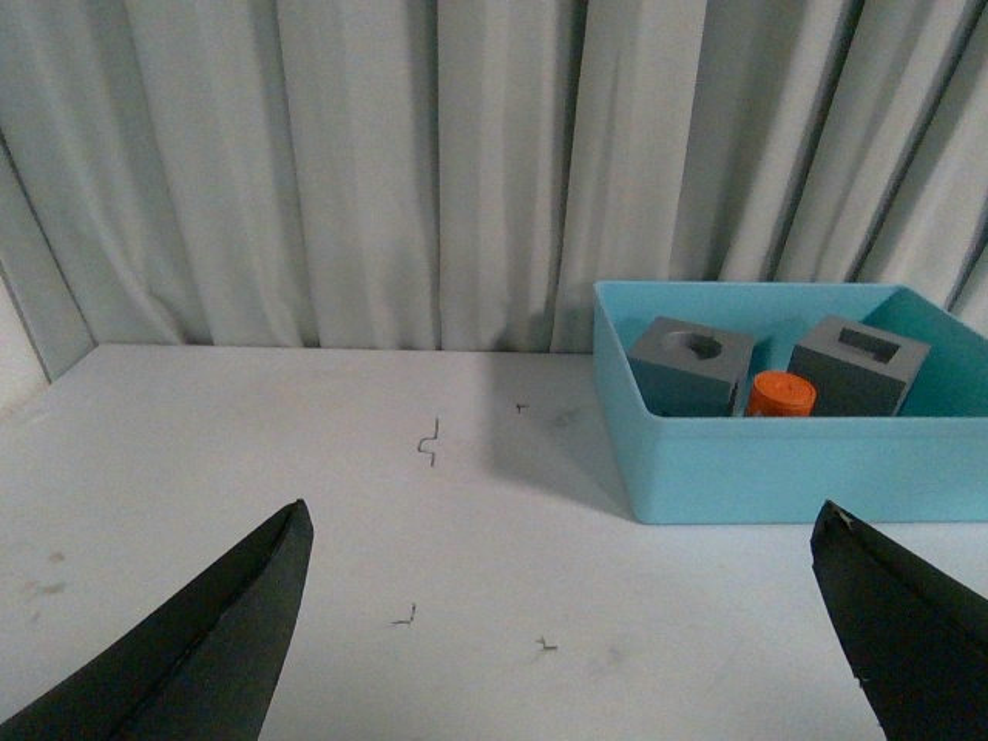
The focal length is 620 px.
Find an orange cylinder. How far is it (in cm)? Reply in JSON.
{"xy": [780, 394], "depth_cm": 46.7}
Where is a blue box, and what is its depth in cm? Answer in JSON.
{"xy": [670, 482], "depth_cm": 43.0}
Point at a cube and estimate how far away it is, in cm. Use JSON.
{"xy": [862, 369], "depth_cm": 49.6}
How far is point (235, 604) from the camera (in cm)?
7.6
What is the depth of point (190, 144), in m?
0.535
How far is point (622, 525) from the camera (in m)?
0.461
